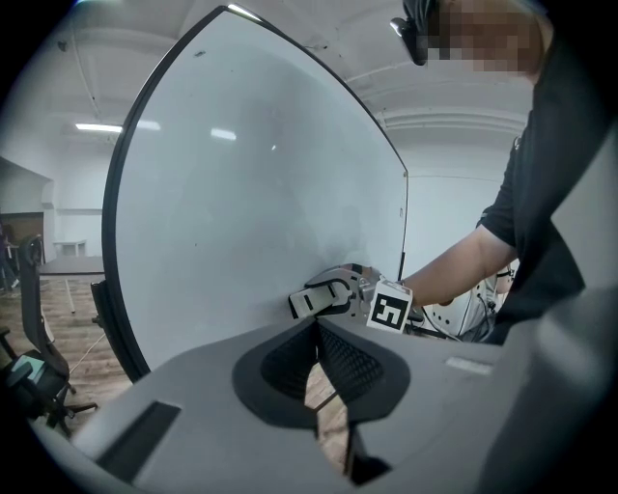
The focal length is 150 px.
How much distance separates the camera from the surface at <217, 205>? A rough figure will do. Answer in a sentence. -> From where the picture was taken, the surface at <217, 205> is about 7 inches away.
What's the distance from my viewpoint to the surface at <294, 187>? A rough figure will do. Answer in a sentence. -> Relative to the camera, the surface at <294, 187> sits at a depth of 11 inches.
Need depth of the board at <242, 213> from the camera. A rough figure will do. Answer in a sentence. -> In camera coordinates, the board at <242, 213> has a depth of 8 inches.
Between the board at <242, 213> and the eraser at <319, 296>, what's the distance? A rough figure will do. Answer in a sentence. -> The distance from the board at <242, 213> to the eraser at <319, 296> is 9 inches.
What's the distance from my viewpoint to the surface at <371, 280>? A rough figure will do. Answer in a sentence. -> The camera is separated from the surface at <371, 280> by 10 inches.
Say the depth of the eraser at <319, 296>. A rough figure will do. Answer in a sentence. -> The camera sees the eraser at <319, 296> at a depth of 12 inches.
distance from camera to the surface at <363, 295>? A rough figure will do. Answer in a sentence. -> In camera coordinates, the surface at <363, 295> has a depth of 10 inches.
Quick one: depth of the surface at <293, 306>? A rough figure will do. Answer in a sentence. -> Relative to the camera, the surface at <293, 306> sits at a depth of 11 inches.
